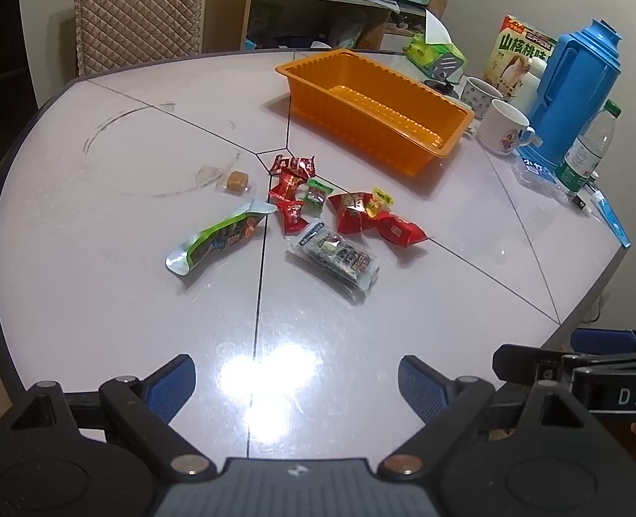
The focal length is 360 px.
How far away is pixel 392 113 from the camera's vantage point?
611 millimetres

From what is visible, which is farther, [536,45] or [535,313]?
[536,45]

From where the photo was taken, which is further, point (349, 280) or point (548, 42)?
point (548, 42)

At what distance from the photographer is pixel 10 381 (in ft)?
0.707

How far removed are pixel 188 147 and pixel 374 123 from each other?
0.811 feet

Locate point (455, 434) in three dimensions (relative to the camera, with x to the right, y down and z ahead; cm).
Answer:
(3.0, 3.7, 6.8)

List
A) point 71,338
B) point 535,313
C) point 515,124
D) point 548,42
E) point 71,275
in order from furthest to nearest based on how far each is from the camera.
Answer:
1. point 548,42
2. point 515,124
3. point 535,313
4. point 71,275
5. point 71,338

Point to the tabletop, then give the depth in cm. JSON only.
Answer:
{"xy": [111, 265], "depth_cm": 31.0}

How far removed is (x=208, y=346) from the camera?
0.288 metres

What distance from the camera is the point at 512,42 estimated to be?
0.670 meters

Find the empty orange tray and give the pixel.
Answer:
(447,128)

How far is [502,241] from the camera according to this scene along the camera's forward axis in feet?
1.529

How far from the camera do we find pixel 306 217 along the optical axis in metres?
0.405

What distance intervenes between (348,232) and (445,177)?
0.231 m

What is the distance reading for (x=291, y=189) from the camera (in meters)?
0.401

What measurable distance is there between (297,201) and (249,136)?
149mm

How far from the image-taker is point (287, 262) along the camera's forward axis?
1.181ft

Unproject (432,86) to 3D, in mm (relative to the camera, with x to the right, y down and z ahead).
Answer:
(273, -406, 764)

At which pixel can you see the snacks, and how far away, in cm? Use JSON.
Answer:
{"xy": [337, 256], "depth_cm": 34.6}

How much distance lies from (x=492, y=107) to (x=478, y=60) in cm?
94.2
